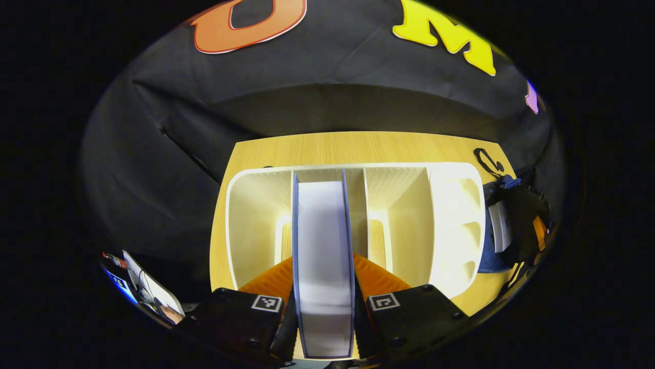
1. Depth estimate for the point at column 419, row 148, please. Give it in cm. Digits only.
42.3
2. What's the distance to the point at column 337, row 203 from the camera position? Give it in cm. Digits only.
13.8
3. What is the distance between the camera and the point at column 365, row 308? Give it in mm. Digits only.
64
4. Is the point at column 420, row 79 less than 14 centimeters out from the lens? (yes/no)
no
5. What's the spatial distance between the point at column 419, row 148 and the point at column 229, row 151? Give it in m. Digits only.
0.628
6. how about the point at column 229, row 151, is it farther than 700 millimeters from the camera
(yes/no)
no
